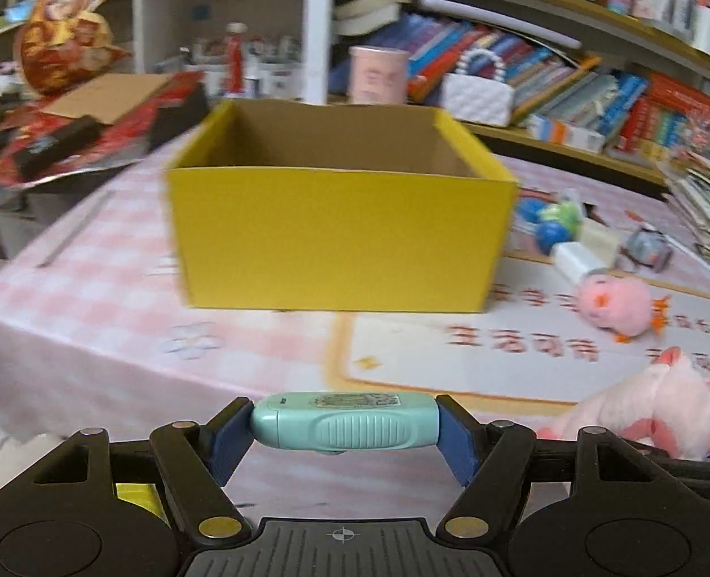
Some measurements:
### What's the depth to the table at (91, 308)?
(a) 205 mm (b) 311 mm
b

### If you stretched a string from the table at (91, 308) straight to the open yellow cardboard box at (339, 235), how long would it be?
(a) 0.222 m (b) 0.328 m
a

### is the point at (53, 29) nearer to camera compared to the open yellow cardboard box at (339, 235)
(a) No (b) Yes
a

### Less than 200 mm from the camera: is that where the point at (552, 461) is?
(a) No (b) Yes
b

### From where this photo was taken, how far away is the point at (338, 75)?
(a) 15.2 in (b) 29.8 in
b

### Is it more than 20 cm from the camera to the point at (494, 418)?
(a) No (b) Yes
b

